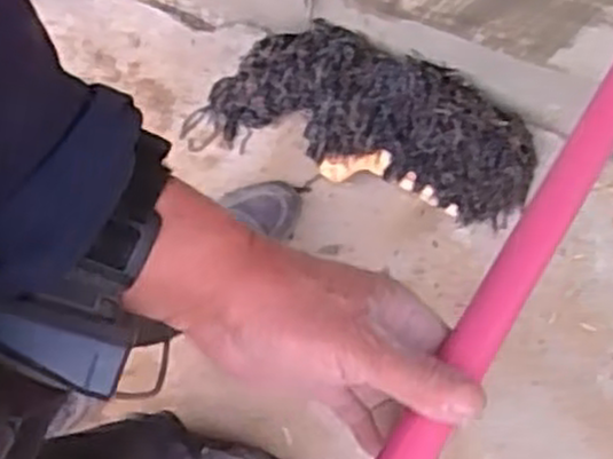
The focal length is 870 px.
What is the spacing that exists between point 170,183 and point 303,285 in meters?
0.07

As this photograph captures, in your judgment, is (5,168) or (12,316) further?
(12,316)

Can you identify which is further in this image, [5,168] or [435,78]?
[435,78]

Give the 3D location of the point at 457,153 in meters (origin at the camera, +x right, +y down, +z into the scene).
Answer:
(0.212, -0.106, 1.215)

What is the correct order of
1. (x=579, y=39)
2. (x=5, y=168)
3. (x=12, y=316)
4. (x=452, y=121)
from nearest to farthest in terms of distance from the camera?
(x=5, y=168) → (x=12, y=316) → (x=579, y=39) → (x=452, y=121)

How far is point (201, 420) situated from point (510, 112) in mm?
629

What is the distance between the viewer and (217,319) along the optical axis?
384 mm

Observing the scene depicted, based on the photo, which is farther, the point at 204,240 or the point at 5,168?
the point at 204,240

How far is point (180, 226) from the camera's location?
366 mm

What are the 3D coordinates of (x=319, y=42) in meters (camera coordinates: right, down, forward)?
(0.018, -0.256, 1.209)

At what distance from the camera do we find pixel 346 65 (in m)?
1.21

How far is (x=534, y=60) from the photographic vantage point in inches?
43.67

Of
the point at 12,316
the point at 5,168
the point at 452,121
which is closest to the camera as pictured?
the point at 5,168

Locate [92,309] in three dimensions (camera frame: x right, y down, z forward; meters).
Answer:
(-0.089, 0.034, 0.372)

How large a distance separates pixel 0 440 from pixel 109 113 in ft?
0.60

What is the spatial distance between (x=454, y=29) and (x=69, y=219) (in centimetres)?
87.4

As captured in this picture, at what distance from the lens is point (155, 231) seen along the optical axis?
366mm

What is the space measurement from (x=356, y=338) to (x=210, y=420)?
93.5 centimetres

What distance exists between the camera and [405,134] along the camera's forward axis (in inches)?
47.95

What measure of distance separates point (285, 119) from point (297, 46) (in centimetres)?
13.1

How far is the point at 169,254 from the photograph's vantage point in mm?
365

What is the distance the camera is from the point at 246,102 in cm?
128.6

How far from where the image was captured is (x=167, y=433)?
113.6 centimetres
